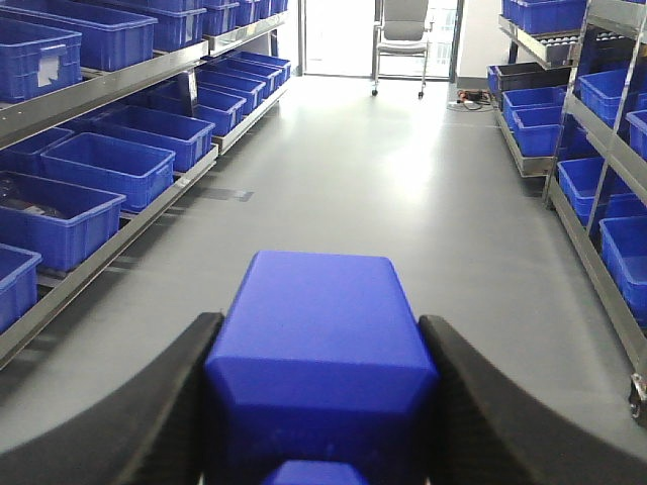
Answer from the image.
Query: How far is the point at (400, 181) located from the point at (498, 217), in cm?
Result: 63.8cm
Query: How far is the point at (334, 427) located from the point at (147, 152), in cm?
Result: 225.0cm
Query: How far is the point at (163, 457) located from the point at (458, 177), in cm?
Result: 299.8cm
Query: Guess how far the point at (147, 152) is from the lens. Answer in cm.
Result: 217.6cm
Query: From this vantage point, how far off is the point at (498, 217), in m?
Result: 2.451m
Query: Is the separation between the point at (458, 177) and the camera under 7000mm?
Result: yes
